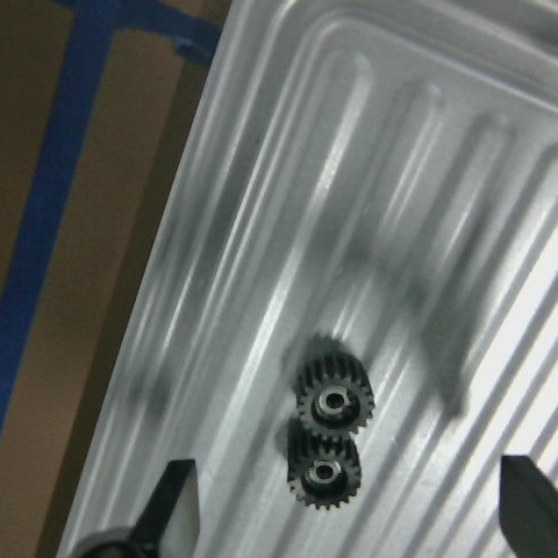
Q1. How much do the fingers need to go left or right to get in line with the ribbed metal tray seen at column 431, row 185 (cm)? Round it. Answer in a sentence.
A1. In the left-right direction, the ribbed metal tray seen at column 431, row 185 is displaced from the claw by 2 cm right.

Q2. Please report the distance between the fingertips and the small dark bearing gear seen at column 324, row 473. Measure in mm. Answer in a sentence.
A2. The small dark bearing gear seen at column 324, row 473 lies roughly 7 mm from the fingertips.

